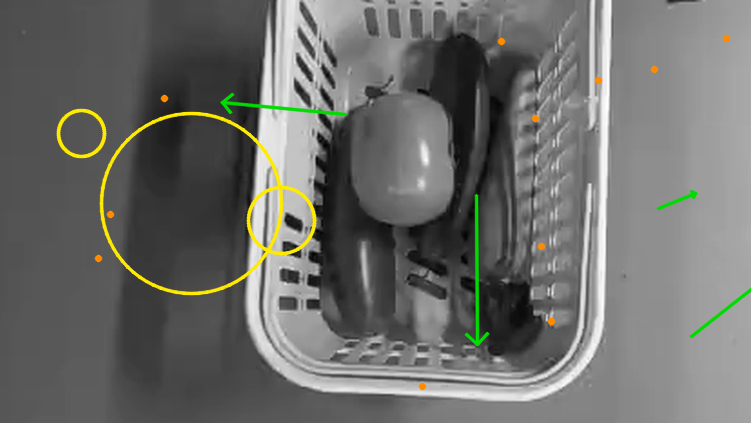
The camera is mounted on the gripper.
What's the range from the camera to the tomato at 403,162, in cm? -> ~44.6 centimetres
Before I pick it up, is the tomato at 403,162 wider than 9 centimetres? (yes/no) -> no
